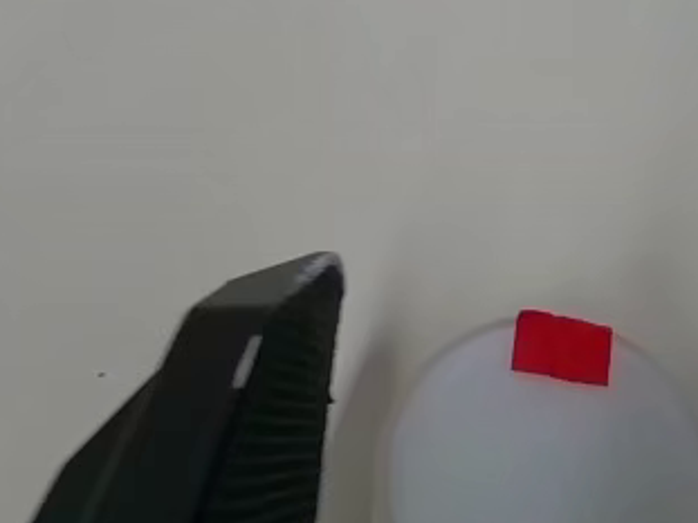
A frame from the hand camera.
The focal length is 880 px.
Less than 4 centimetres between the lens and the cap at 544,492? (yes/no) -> no
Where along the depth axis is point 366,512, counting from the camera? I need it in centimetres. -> 10.4 centimetres, roughly.
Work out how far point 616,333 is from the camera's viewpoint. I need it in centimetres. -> 10.3 centimetres from the camera.
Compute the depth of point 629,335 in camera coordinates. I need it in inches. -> It's roughly 4.4 inches from the lens.
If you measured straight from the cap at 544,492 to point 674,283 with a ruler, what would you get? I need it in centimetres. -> Looks like 3.8 centimetres.
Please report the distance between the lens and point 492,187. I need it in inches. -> I'd estimate 5.2 inches.
